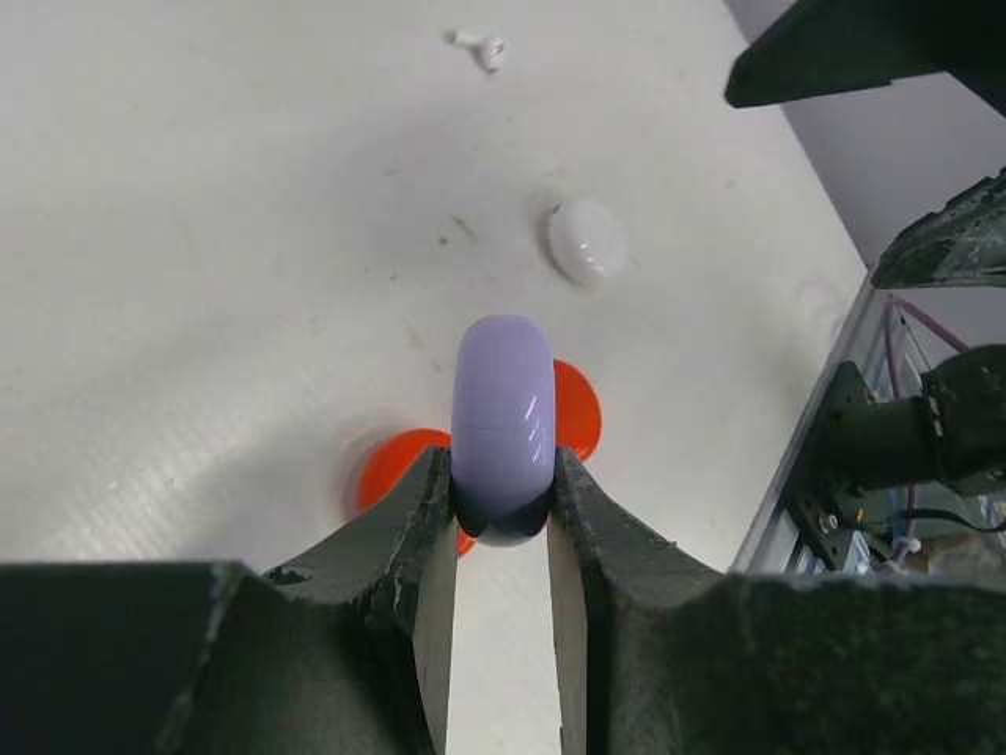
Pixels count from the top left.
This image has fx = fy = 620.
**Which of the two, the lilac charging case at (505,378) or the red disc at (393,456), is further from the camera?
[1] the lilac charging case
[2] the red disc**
[2] the red disc

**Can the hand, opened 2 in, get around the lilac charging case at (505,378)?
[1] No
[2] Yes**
[2] Yes

